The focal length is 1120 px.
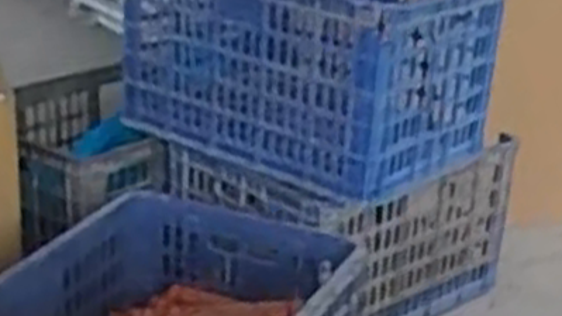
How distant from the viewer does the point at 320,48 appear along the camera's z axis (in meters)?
1.493

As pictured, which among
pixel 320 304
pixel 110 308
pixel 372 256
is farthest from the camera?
pixel 372 256

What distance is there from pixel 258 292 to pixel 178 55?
1.245 ft

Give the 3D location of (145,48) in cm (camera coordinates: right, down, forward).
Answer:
(-19.7, -15.9, 166.9)

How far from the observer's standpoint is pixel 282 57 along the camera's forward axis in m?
1.487

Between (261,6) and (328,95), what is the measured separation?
14.2 centimetres

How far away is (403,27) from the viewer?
1.432 m

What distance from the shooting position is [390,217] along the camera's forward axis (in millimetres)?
1572

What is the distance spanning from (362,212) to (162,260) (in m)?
0.271

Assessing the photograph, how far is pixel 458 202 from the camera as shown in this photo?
66.23 inches

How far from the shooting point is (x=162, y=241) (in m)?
1.466

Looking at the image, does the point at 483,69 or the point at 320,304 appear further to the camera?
the point at 483,69

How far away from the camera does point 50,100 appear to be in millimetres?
1876

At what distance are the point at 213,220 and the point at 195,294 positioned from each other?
0.105m

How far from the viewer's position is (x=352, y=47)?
1456 millimetres

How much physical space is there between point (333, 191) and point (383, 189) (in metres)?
0.066

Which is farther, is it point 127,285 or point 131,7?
point 131,7

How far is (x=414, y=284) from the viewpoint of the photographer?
5.437 ft

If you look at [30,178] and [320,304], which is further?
[30,178]

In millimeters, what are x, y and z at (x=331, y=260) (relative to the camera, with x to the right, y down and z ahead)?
(63, 126, 1381)

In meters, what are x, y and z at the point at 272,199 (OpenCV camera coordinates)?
(-0.011, 0.056, 1.500)

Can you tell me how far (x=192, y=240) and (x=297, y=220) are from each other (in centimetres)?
14.0

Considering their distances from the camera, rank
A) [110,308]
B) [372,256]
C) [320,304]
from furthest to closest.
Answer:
[372,256] → [110,308] → [320,304]
